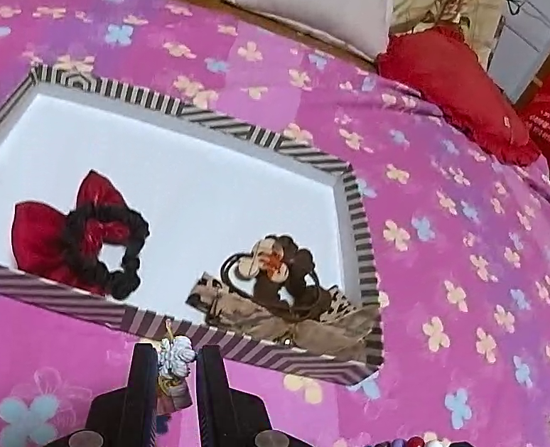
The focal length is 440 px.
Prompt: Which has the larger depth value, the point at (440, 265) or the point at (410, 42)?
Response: The point at (410, 42).

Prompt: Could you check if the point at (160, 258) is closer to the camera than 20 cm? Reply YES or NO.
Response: NO.

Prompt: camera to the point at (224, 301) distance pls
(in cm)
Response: 28.4 cm.

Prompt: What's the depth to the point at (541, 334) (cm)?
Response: 50.1 cm.

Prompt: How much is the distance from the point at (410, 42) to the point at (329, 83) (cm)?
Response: 47.9 cm.

